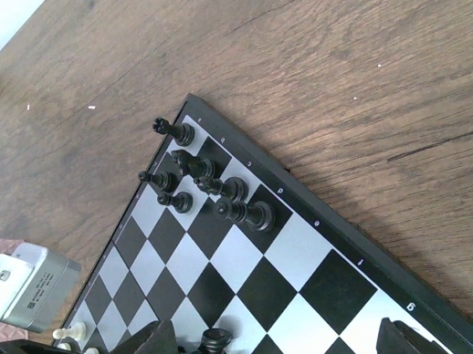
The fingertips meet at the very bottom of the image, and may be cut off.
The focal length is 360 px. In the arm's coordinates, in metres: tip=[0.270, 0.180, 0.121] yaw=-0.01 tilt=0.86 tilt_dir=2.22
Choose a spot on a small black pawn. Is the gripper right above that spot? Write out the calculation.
Small black pawn: at (183, 132)
Where the gripper would land: (387, 319)
Offset right in the image ≈ -0.136 m
Offset up in the image ≈ 0.125 m
Image right, in the arm's axes = (cos(yaw), sin(yaw)) = (cos(-0.01), sin(-0.01)) = (1.000, -0.010)
Image up, in the arm's axes = (-sin(yaw), cos(yaw)) = (0.010, 1.000)
Move = offset right × image right + offset up × image up = -0.136 × (1.000, -0.010) + 0.125 × (0.010, 1.000) = (-0.135, 0.126) m
Target = tip + move = (0.270, 0.180) + (-0.135, 0.126) = (0.135, 0.306) m
Length of the move = √((-0.135)² + 0.126²) = 0.185 m
Lined up (within 0.02 m)? 0.185 ≥ 0.02, so no
